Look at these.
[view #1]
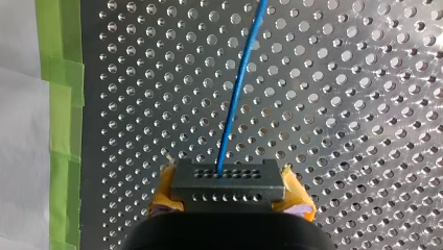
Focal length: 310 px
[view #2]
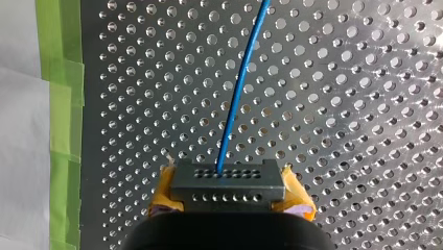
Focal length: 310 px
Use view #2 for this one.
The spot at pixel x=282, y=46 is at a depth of 280 mm.
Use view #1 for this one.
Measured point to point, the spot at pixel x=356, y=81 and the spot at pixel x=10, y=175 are 417 mm apart.
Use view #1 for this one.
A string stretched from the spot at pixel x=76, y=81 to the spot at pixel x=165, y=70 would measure 101 mm.
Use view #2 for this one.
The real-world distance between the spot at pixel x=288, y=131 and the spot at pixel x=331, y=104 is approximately 47 mm.
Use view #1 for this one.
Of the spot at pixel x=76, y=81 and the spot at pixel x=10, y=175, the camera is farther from the spot at pixel x=10, y=175.
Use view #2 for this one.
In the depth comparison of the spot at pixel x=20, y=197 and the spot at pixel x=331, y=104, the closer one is the spot at pixel x=331, y=104.
